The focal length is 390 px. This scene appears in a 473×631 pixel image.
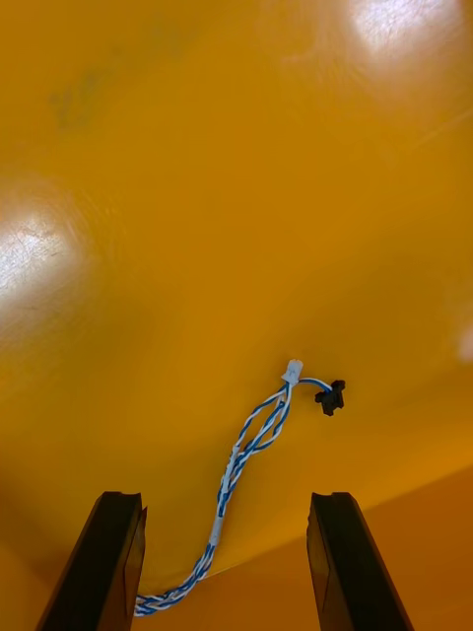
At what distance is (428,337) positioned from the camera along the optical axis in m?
0.148

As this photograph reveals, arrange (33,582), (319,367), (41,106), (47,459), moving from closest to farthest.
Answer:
(41,106)
(319,367)
(47,459)
(33,582)

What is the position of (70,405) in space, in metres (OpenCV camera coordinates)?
(-0.067, 0.038, 0.164)

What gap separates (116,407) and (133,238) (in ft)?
0.236

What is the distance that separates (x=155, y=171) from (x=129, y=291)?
44 mm

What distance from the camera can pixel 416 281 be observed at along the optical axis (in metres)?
0.140

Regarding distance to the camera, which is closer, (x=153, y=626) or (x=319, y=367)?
(x=319, y=367)

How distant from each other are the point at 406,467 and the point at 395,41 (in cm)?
16.1

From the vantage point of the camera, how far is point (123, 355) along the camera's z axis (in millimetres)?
155

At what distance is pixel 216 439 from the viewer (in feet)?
0.546

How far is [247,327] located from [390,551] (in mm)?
112

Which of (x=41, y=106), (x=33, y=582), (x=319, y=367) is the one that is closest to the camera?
(x=41, y=106)

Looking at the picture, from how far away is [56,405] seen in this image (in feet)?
0.538

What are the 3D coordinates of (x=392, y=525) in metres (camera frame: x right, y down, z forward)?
(0.072, 0.091, 0.168)

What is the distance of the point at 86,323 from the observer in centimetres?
15.1

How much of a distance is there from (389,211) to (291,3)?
7.0 cm

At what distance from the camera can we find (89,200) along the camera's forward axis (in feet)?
0.444

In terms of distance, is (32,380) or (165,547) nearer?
(32,380)

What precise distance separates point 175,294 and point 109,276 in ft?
0.083

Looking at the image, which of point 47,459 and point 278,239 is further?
point 47,459

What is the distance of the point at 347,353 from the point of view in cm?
15.1

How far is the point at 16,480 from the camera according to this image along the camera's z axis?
0.179m

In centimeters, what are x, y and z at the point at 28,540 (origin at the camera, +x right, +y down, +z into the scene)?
(-10.0, 11.3, 19.2)
